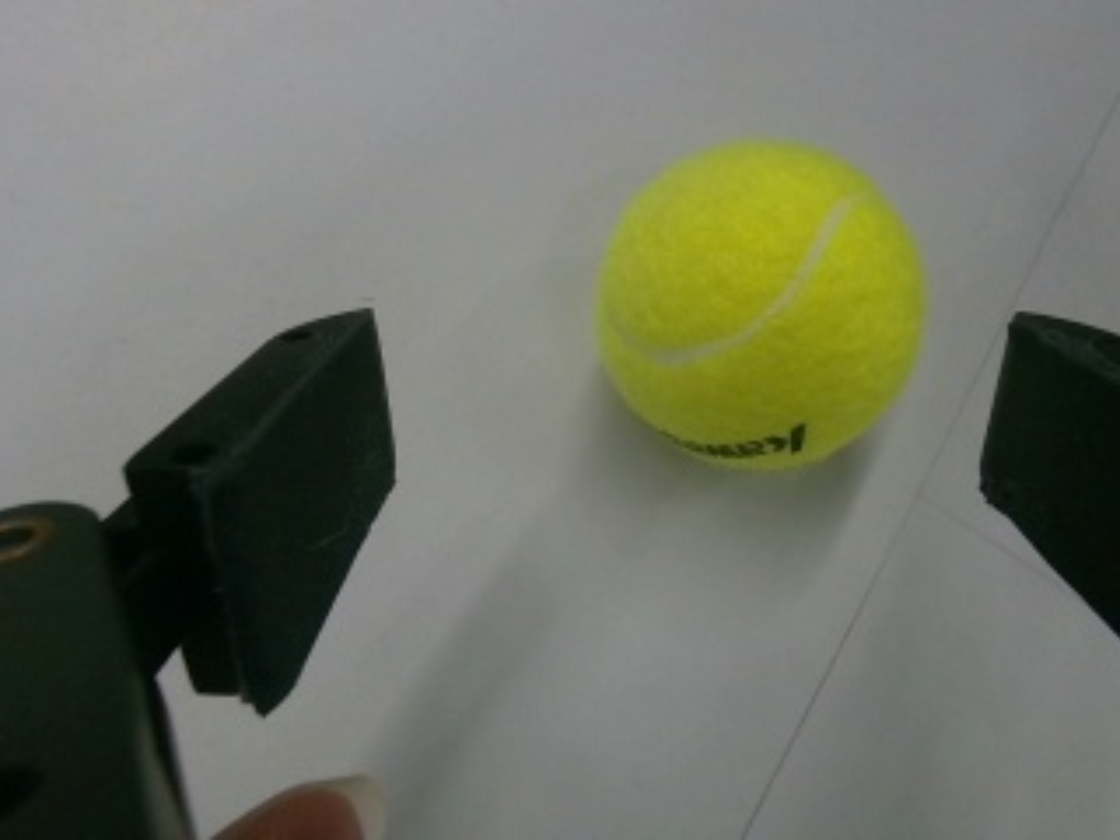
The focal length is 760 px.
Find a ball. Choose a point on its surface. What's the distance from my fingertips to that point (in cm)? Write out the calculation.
Where the fingertips would meet: at (673, 387), depth: about 10.8 cm
Ball: at (761, 302), depth: about 12.9 cm
Forward = object depth - fingertip depth = 12.9 - 10.8 = 2.1 cm
Right of the fingertips: about 1.6 cm
Down from the fingertips: about -1.5 cm
Straight-line distance = sqrt(forward^2 + right^2 + down^2) = sqrt(2.1^2 + 1.6^2 + (-1.5)^2) = 3.0 cm
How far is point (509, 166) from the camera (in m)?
0.210
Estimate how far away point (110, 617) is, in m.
0.058
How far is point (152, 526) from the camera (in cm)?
6.8
